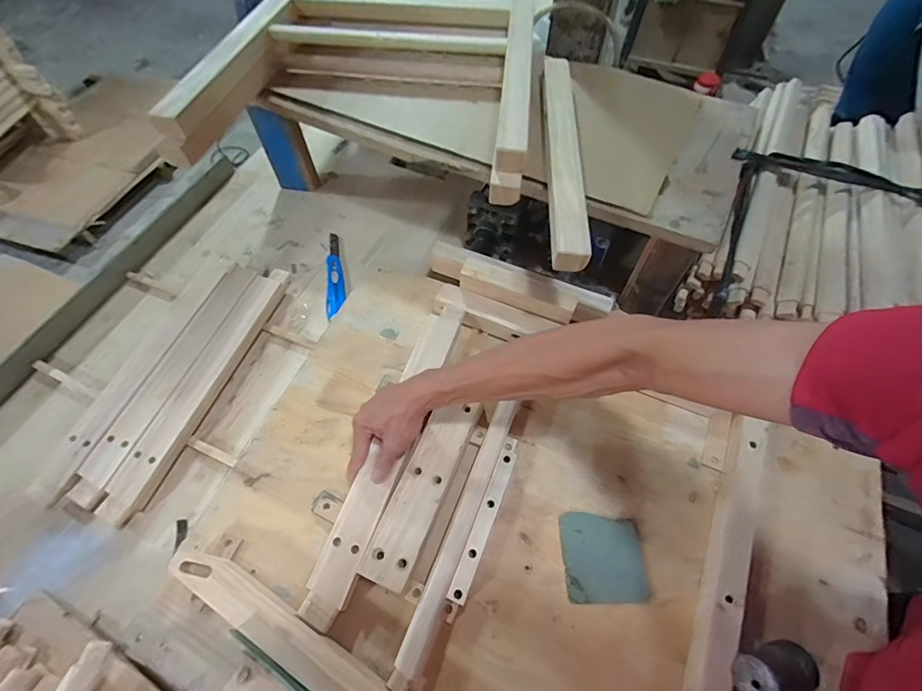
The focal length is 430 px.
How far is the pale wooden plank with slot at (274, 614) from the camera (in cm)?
45.7
